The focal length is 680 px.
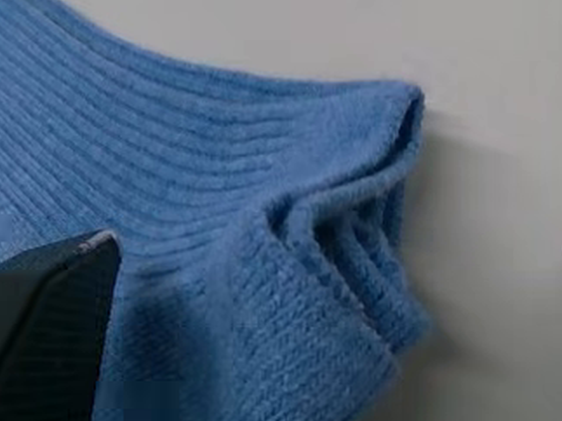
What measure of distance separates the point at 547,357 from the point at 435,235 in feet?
0.078

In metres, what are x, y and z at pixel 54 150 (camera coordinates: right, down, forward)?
(-0.042, -0.011, 0.127)

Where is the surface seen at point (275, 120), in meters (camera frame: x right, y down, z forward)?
(-0.001, -0.015, 0.115)

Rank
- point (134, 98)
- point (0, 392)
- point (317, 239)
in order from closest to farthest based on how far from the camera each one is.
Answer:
point (0, 392)
point (317, 239)
point (134, 98)

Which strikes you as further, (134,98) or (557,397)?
(134,98)

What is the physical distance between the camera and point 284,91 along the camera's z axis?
11.6 centimetres

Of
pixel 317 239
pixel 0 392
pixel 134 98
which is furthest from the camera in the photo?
pixel 134 98

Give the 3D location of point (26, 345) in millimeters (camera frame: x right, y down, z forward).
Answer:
(-25, 13, 68)

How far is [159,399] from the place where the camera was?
0.097 m

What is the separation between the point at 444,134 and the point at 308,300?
0.045 metres

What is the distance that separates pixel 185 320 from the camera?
0.098 metres

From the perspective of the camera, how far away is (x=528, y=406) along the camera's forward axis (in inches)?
3.63

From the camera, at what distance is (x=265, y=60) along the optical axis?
0.441 ft

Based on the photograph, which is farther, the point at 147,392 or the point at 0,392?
the point at 147,392

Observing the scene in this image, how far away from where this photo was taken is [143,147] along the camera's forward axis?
4.81 inches

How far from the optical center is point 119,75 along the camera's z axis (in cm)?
13.2

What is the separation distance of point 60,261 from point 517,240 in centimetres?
6.6

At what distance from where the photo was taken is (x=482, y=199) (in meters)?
0.107

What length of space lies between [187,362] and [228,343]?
0.010 meters

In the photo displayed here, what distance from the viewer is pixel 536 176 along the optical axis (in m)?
0.106

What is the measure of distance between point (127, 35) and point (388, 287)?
0.304 ft

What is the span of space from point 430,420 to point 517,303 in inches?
0.83
